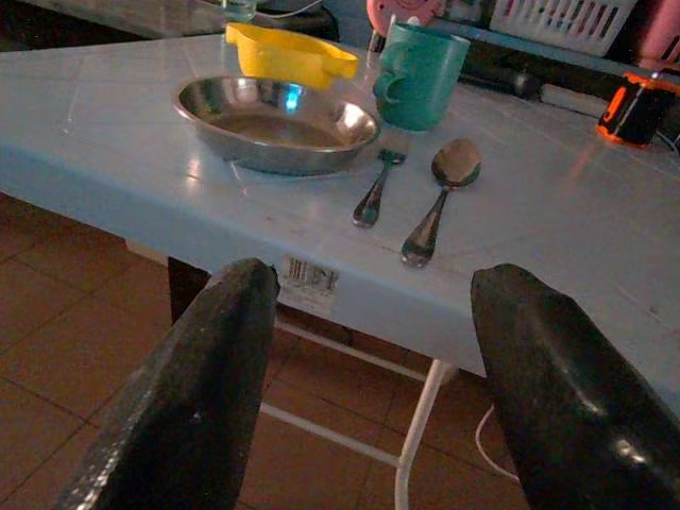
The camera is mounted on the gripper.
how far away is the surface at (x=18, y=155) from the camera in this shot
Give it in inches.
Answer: About 10.2 in from the camera.
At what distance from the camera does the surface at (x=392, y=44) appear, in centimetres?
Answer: 41.2 cm from the camera.
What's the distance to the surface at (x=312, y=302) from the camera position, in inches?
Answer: It's about 9.5 in away.
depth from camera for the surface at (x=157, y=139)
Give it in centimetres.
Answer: Looks like 30.8 cm.
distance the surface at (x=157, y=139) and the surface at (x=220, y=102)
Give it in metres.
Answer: Best guess: 0.076 m.
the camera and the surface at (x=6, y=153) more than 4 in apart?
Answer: Yes
